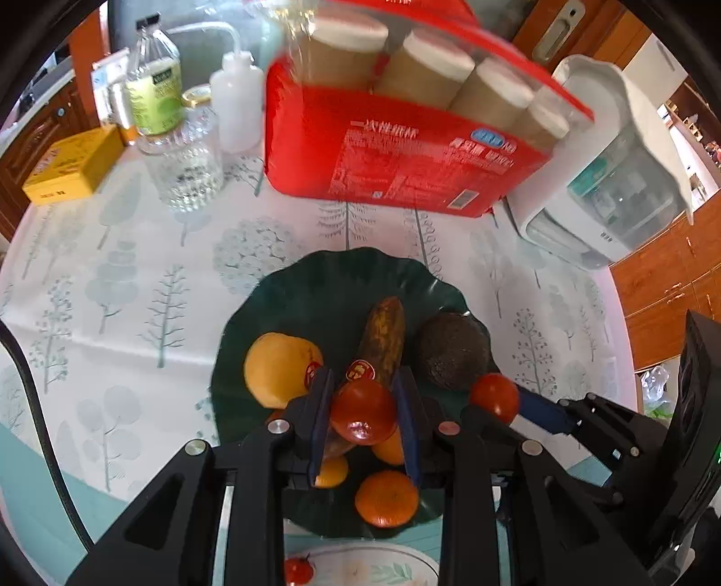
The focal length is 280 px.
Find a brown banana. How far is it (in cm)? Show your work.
Location: (385, 334)
Endpoints: (362, 334), (402, 350)
Size in pixels = sqrt((402 - 362)**2 + (350 - 334)**2) = 43 px
True size ~ 3.2 cm
Depth = focal length * true size / size in pixels = 280 * 3.2 / 43 = 20.8 cm
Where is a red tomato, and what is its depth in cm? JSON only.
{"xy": [362, 413], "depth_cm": 10.5}
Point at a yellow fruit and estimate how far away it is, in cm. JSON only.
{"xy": [275, 365], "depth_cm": 16.3}
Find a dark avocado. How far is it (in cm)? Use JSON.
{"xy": [452, 356], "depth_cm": 19.1}
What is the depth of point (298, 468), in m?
0.065
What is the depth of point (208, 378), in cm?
19.3
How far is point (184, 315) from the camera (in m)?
0.205
